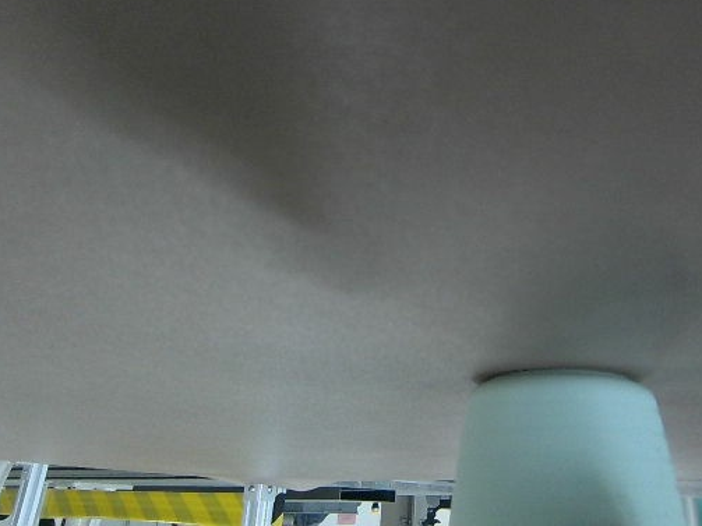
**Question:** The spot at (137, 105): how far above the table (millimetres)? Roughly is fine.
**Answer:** 0

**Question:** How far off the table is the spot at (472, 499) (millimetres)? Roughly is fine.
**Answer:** 34

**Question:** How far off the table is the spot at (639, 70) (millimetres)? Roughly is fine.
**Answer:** 0

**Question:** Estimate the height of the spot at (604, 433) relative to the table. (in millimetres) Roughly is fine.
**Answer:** 18

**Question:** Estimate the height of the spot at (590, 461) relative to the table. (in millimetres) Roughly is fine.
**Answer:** 25

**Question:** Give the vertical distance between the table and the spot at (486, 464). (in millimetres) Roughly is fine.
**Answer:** 26

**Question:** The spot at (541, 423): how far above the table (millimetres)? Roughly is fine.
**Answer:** 16

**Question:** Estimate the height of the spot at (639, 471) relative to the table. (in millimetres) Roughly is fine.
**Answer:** 27

